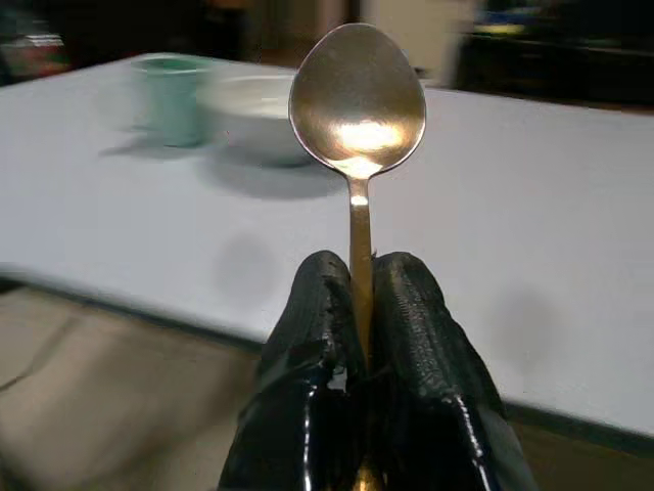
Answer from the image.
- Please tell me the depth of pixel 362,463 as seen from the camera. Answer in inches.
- about 2.6 inches
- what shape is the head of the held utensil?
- Oval, like an egg
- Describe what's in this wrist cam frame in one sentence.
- Two black gripper fingers hold a shiny spoon upright in front of a white table, with a green cup and a white bowl blurred in the background.
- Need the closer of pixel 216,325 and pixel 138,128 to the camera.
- pixel 216,325
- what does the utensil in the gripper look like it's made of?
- It looks like polished metal.
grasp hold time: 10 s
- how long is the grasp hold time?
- 10 s
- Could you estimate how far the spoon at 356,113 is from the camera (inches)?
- about 5.1 inches
